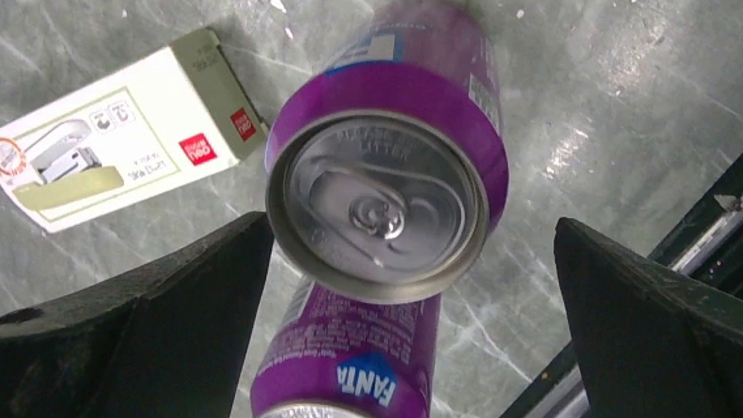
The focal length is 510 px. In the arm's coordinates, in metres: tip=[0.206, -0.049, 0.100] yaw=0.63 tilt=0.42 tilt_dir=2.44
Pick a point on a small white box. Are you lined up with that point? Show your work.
Small white box: pixel (118, 140)
Where the gripper would land: (420, 227)
Offset right in the picture ≈ -0.135 m
Offset up in the picture ≈ -0.002 m
Picture right, in the arm's axes = (cos(yaw), sin(yaw)) = (cos(0.63), sin(0.63)) = (0.808, 0.589)
Picture up, in the arm's axes = (-sin(yaw), cos(yaw)) = (-0.589, 0.808)
Move = offset right * picture right + offset up * picture up = -0.135 * (0.808, 0.589) + (-0.002) * (-0.589, 0.808) = (-0.108, -0.081) m
Goal = tip + move = (0.206, -0.049) + (-0.108, -0.081) = (0.098, -0.130) m
Length of the move = sqrt((-0.108)^2 + (-0.081)^2) = 0.135 m
Lined up (within 0.02 m)? 0.135 >= 0.02, so no
